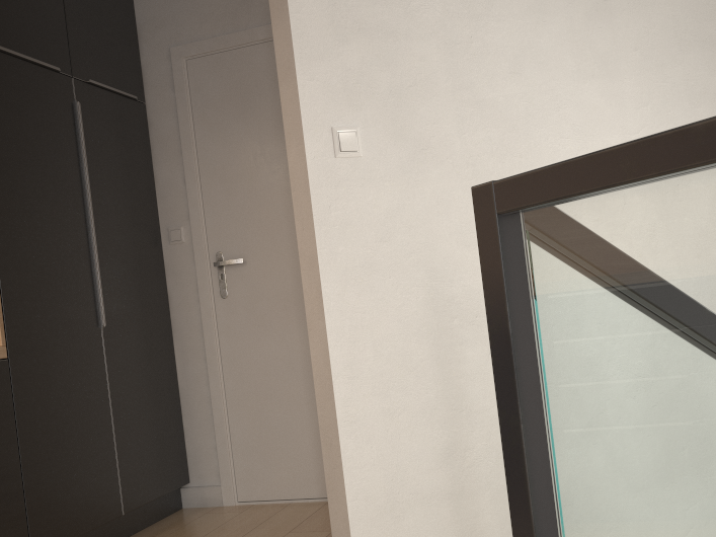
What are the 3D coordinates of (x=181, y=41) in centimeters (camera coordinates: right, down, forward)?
(-81, -105, 415)

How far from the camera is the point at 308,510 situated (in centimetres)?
380

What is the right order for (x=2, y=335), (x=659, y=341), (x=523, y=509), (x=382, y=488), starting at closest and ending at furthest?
(x=659, y=341), (x=523, y=509), (x=382, y=488), (x=2, y=335)

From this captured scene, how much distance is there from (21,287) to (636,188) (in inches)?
98.9

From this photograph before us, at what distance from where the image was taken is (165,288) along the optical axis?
4137mm

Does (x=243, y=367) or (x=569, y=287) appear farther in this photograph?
(x=243, y=367)

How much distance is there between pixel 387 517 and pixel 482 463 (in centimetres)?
33

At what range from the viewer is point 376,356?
91.9 inches

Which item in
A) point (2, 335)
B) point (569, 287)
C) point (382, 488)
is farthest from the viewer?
point (2, 335)

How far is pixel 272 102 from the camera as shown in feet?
13.2

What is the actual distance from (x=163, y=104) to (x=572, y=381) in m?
3.29

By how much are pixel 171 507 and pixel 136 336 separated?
825 mm

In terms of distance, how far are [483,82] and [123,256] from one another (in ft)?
6.20

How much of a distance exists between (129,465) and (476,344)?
5.94 ft

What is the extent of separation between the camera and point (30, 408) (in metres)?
3.07

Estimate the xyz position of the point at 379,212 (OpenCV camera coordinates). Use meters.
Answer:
(0.06, -0.15, 2.38)

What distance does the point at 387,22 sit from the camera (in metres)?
2.45

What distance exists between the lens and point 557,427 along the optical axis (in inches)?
50.7

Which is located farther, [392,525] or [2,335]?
[2,335]

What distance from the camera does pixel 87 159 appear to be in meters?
3.64

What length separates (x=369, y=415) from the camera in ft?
7.57

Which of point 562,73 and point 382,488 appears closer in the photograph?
point 382,488

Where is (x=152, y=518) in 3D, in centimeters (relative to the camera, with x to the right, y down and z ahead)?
(-90, 109, 385)
